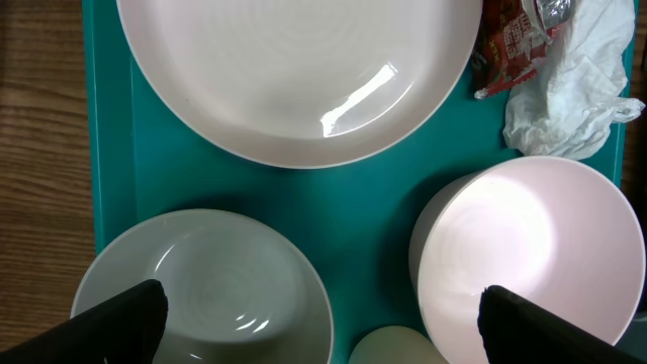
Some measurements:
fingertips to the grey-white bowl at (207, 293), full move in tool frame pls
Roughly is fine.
7 centimetres to the left, 7 centimetres down and 7 centimetres forward
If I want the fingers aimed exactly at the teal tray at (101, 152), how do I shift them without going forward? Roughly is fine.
12 centimetres to the left and 1 centimetre up
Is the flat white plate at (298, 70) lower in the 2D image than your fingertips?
no
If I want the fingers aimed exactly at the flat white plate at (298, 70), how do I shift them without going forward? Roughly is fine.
1 centimetre to the left and 5 centimetres up
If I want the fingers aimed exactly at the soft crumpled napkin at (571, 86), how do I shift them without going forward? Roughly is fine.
13 centimetres to the right and 4 centimetres up
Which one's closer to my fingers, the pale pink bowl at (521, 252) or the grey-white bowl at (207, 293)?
the grey-white bowl
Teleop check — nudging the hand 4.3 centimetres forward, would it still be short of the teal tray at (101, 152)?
yes
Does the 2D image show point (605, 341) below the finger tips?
yes
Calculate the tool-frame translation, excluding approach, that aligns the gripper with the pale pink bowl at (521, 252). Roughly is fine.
13 centimetres to the right and 6 centimetres down
